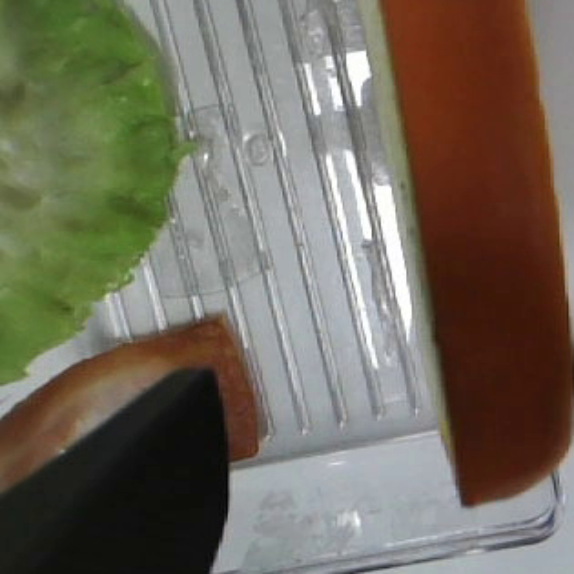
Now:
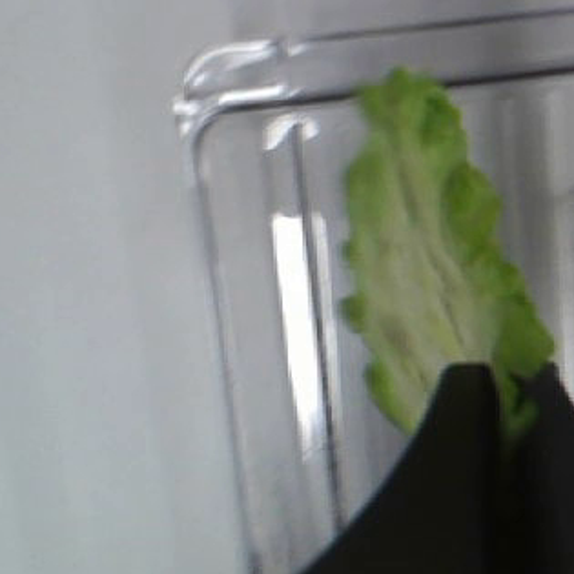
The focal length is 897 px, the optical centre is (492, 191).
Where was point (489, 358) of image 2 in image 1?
moved
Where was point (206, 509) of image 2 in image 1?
out of view
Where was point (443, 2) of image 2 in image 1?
out of view
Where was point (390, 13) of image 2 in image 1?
out of view
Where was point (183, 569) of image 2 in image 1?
out of view
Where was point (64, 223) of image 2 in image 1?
out of view
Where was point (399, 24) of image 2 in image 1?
out of view
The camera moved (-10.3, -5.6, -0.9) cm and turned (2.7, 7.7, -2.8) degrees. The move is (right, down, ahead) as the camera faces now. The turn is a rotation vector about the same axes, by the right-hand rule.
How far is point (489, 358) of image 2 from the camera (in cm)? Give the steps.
Same point in image 1: it moved, so can't triangulate
Depth by eye ≈ 11.8 cm
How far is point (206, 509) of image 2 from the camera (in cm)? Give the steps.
Same point in image 1: out of view, so can't triangulate
Depth by eye ≈ 24.5 cm
